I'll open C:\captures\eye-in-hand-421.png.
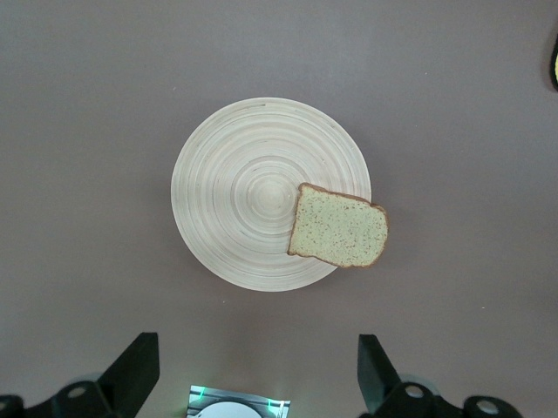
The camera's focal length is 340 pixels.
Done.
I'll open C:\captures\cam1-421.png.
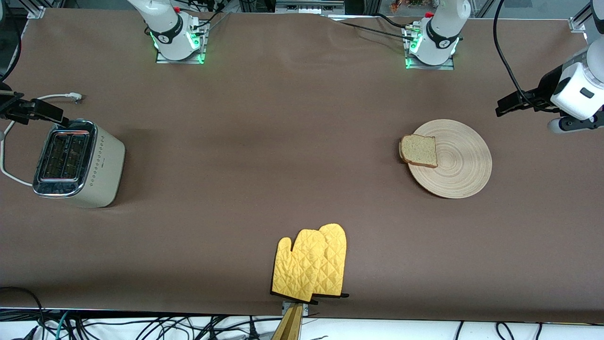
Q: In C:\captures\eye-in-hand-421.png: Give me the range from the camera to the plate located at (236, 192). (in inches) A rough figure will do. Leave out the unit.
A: 21
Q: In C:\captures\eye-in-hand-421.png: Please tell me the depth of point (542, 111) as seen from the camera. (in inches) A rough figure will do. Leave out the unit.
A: 20
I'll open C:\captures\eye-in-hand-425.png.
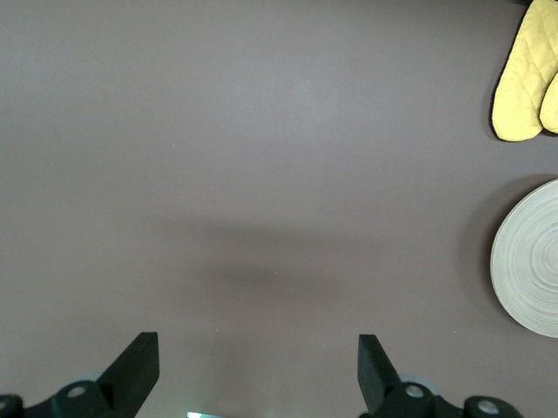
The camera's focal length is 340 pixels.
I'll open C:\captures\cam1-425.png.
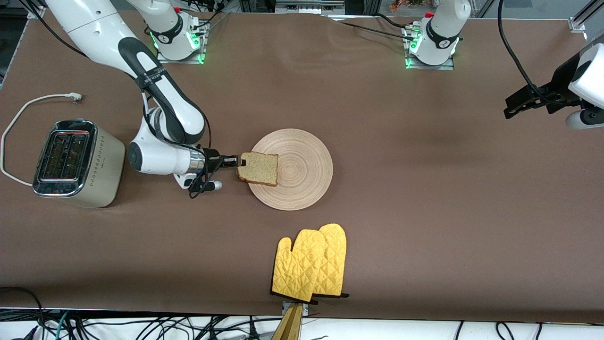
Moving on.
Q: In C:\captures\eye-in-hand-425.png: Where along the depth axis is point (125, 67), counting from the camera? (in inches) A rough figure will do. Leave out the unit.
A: 23
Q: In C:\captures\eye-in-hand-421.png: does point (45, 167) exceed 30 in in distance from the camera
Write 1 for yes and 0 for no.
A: 0
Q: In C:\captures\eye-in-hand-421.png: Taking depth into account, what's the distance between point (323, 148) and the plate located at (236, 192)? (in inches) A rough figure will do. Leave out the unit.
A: 6
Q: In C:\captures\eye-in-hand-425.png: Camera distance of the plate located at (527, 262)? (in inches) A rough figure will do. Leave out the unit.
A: 24
